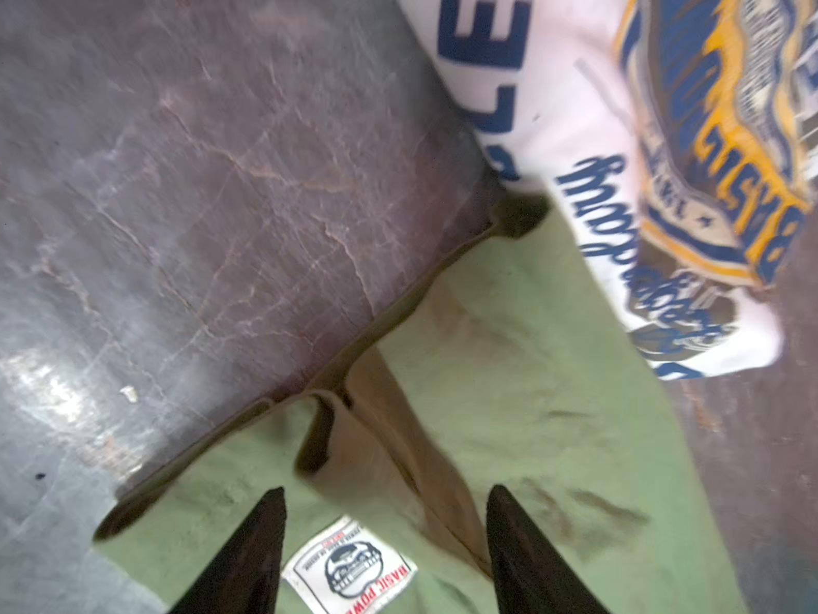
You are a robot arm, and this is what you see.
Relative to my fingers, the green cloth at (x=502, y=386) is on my right.
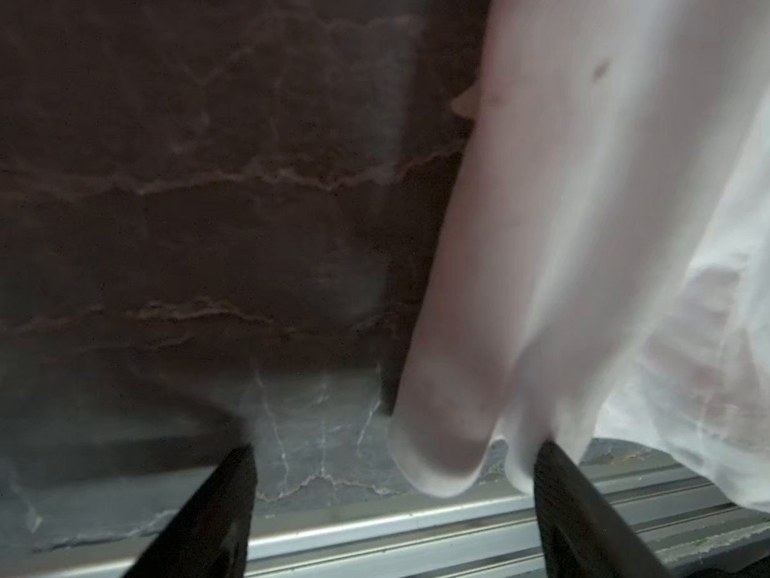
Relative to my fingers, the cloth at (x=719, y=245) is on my right.
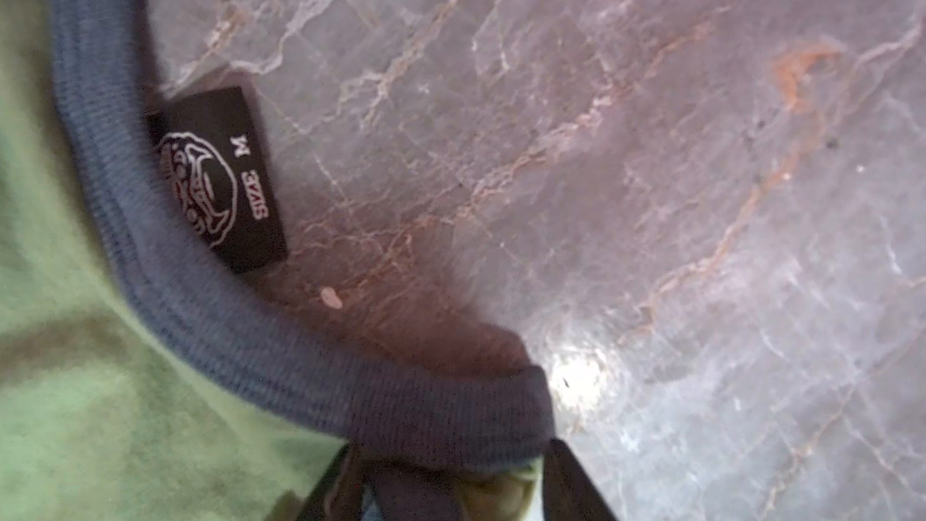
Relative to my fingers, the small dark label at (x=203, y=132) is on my left.
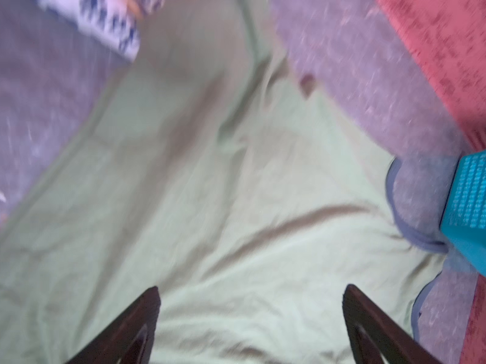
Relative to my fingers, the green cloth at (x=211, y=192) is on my left.
